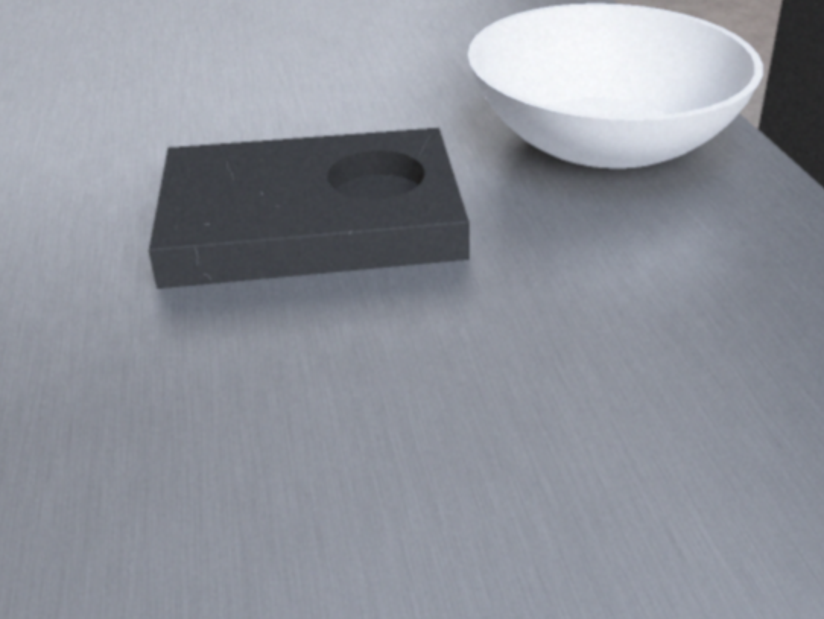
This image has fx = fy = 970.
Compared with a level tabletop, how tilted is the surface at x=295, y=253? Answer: Approximately 90 degrees.
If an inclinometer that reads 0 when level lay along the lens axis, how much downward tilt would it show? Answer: Approximately 38 degrees.
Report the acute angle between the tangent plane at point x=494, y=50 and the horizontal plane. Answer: Approximately 67 degrees.
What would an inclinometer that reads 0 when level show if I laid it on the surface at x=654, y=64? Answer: Approximately 52 degrees.
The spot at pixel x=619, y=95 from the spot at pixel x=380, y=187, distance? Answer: Approximately 13.9 cm.
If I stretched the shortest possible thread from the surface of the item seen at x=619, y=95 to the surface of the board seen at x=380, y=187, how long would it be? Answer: Approximately 2.3 cm.
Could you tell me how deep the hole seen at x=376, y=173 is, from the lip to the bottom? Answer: Approximately 1.1 cm.
